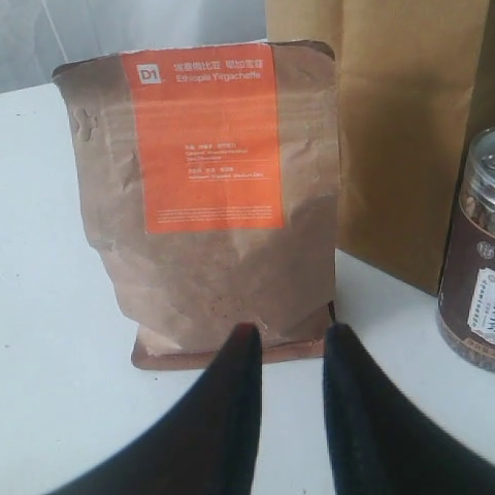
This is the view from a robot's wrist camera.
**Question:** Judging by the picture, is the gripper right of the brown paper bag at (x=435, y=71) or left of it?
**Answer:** left

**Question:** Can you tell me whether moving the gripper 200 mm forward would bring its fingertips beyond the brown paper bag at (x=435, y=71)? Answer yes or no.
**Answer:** yes

